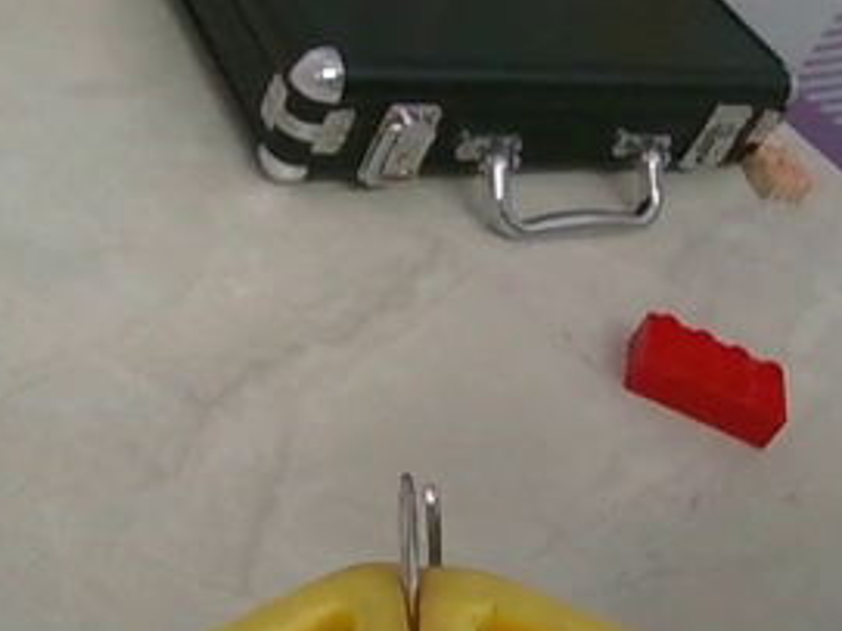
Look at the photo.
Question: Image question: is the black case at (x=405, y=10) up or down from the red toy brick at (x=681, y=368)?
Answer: Up.

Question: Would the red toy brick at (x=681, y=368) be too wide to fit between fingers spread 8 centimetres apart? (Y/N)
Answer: N.

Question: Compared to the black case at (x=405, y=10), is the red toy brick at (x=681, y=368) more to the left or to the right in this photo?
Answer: Right.

